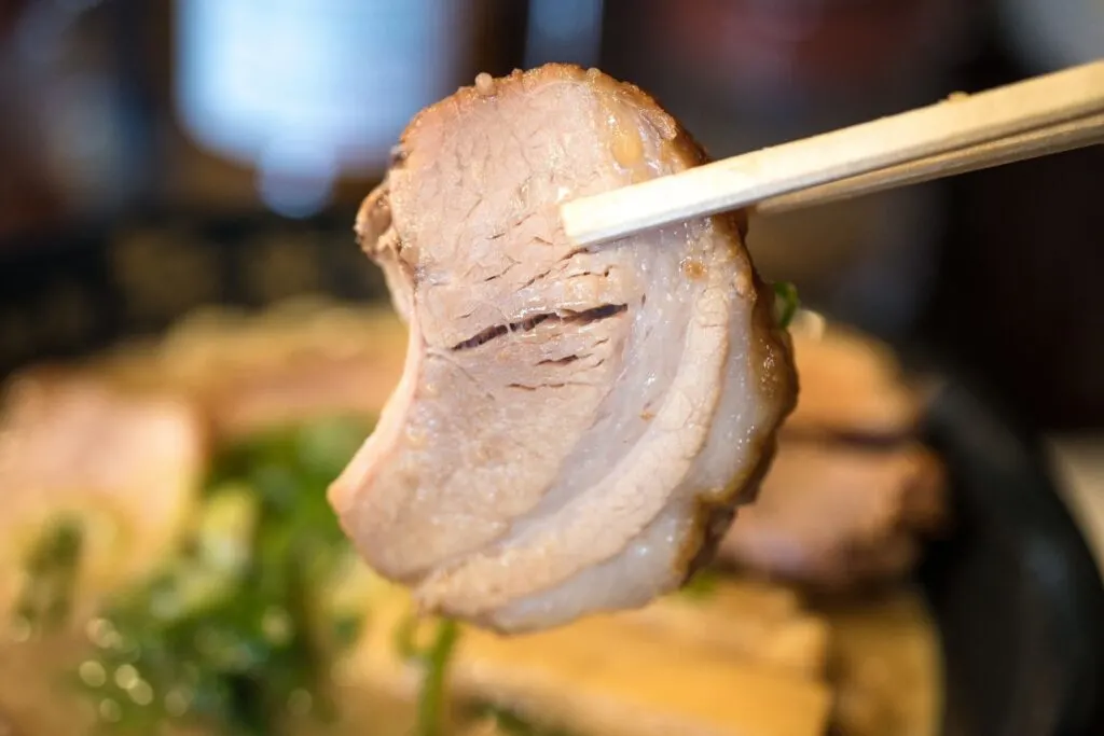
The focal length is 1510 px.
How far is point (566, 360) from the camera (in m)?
0.20
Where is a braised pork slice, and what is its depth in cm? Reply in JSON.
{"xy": [555, 361], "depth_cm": 20.3}
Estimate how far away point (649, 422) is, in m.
0.20
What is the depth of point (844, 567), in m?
0.29
